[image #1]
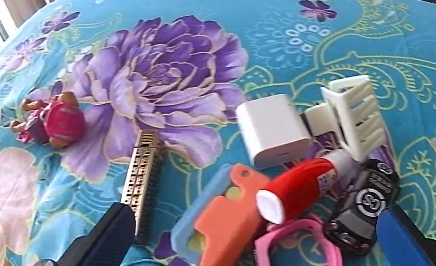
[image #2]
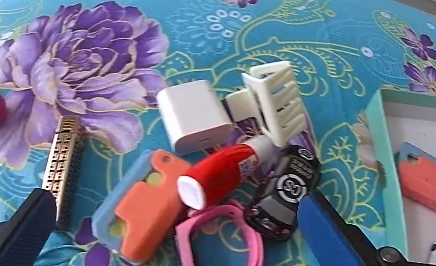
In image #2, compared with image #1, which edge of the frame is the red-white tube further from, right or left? right
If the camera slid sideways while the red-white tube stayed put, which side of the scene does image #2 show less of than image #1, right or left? left
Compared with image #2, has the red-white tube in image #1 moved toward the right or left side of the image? right
